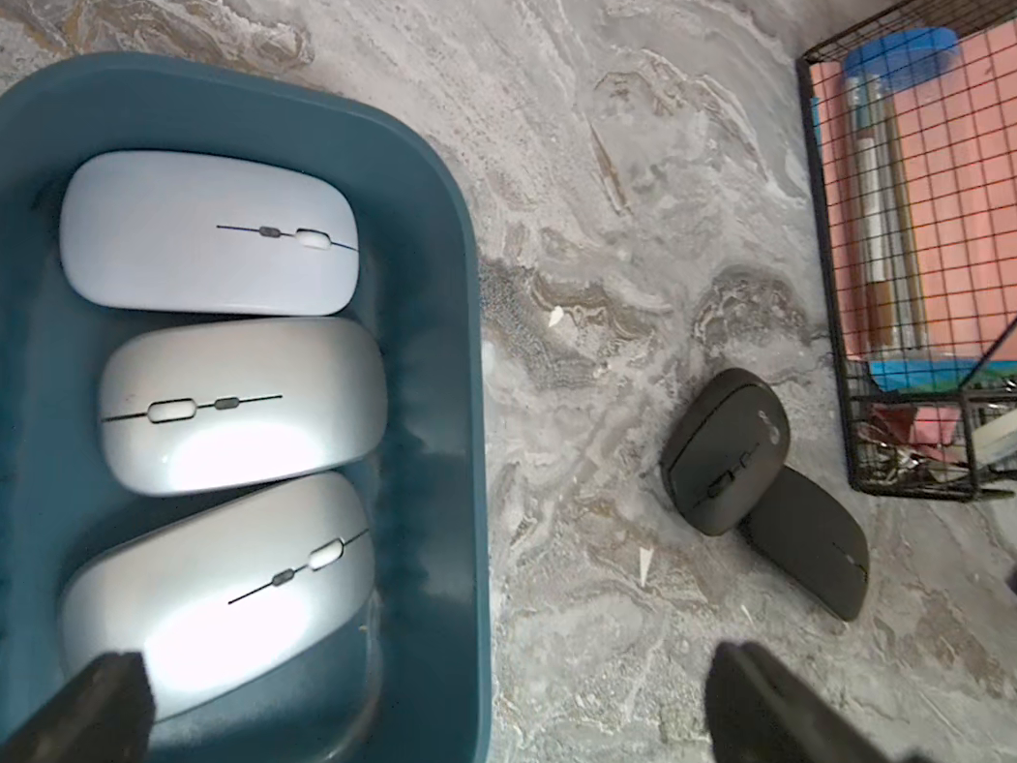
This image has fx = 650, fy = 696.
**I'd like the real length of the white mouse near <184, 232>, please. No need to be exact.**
Maybe 109 mm.

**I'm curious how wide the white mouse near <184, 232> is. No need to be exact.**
Something like 56 mm.

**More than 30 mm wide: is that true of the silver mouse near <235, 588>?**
Yes

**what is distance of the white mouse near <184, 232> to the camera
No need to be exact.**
It's roughly 239 mm from the lens.

